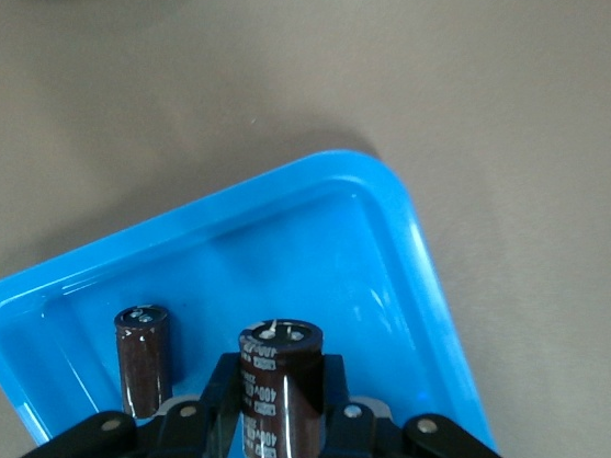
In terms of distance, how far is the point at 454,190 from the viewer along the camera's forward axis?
22.5 centimetres

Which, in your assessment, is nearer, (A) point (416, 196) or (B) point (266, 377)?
(B) point (266, 377)

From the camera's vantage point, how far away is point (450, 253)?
234 mm

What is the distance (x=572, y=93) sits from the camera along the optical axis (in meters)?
0.207

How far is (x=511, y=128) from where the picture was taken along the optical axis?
0.214 m

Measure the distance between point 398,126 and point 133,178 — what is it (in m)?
0.150

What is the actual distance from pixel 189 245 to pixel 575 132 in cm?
21.4

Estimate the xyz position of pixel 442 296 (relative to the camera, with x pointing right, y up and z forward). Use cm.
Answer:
(6.8, -3.3, 20.9)

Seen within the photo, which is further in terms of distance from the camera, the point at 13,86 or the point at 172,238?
the point at 13,86

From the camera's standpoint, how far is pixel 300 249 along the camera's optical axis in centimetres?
24.1

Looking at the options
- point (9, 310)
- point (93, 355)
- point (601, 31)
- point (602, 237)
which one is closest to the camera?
point (601, 31)

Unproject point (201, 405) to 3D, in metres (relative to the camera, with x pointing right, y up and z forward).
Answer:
(-0.030, -0.051, 0.121)

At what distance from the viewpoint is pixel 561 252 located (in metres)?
0.227

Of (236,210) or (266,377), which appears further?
(236,210)

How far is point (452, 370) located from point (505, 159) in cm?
11.3

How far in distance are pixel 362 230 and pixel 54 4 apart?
202 millimetres

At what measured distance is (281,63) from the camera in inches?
8.60

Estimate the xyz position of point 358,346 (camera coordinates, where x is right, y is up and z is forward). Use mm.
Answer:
(31, -71, 253)

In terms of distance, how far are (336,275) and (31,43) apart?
0.209 m

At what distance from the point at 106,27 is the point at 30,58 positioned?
0.049m

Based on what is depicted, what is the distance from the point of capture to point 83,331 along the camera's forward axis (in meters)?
0.271

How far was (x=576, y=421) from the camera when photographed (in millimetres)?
252

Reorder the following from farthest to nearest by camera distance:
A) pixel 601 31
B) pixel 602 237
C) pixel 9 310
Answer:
pixel 9 310 → pixel 602 237 → pixel 601 31
